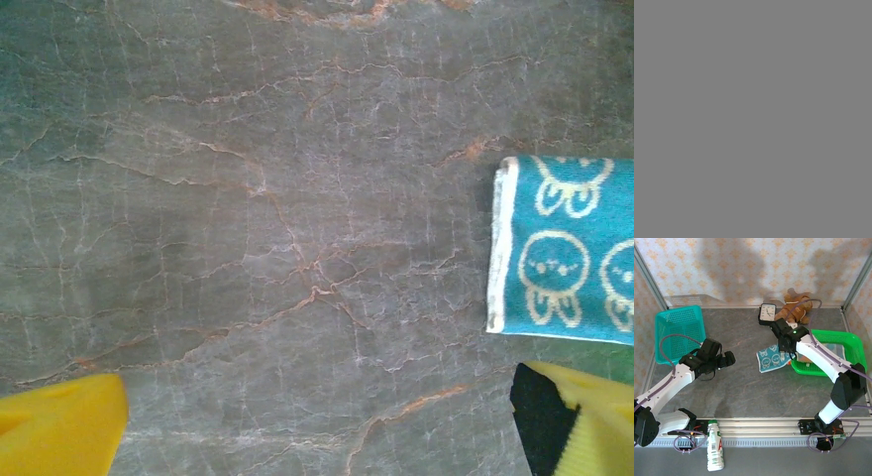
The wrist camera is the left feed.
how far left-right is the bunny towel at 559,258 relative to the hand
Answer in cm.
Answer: right by 17 centimetres
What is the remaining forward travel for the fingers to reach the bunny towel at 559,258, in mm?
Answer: 169 millimetres
